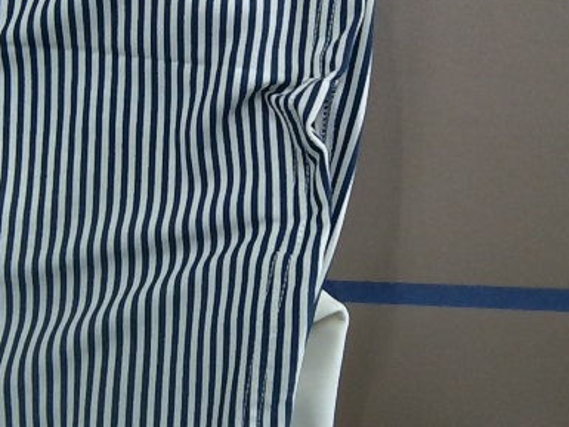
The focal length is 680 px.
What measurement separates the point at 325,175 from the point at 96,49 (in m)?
0.116

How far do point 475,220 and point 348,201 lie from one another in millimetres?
55

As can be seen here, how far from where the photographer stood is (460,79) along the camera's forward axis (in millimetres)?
303

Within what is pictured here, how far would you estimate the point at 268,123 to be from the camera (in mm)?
294

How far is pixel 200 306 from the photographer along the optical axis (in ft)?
0.973

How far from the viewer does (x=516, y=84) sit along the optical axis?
11.92 inches

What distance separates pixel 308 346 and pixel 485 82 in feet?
0.456

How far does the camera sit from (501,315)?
0.307 m

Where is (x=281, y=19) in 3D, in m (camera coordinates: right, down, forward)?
(-0.001, -0.084, 0.293)

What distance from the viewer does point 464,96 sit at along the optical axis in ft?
0.995

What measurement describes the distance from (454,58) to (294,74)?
7.1 centimetres

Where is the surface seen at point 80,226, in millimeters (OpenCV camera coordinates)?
(-91, 6, 300)

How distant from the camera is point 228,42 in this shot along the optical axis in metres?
0.291

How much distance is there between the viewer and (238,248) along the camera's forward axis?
29.1 cm

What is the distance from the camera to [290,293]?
28.9cm

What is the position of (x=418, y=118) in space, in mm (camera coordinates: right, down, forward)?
(59, -42, 304)

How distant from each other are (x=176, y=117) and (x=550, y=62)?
0.165 meters

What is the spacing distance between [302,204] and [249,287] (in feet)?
0.136
